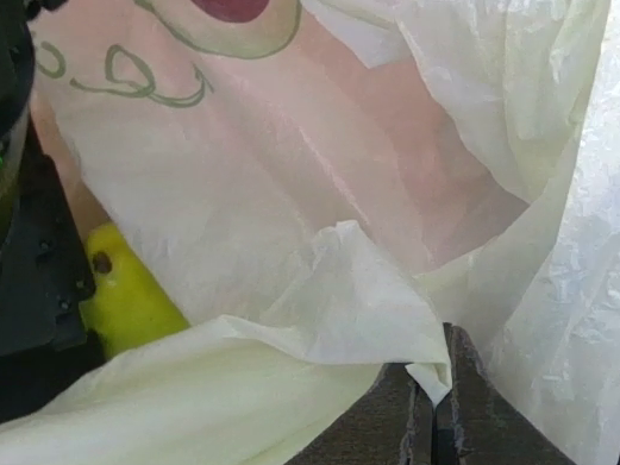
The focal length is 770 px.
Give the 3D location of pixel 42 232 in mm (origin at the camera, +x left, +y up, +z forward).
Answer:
(76, 0, 239)

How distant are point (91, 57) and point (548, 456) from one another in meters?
0.24

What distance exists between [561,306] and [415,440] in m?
0.06

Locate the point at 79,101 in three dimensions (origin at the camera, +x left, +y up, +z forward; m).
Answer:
(0.078, 0.045, 0.285)

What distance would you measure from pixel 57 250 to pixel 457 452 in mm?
179

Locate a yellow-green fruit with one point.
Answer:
(125, 303)

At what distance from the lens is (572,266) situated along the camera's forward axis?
136mm

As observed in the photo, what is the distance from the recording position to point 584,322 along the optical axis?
137mm

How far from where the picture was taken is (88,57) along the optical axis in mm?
288

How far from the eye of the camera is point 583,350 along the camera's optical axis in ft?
0.45

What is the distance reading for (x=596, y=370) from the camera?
135 millimetres

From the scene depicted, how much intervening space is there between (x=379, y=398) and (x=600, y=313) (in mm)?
54

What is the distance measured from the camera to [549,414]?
135 millimetres

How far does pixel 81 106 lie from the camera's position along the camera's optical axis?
0.28 m

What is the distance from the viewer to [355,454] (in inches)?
3.43
